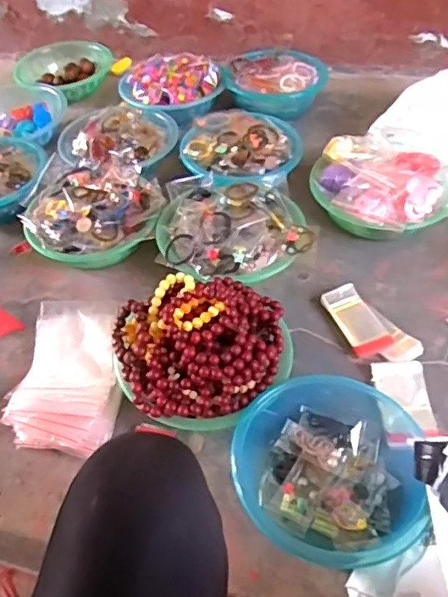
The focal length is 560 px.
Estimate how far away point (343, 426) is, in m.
0.640
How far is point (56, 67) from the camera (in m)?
1.358
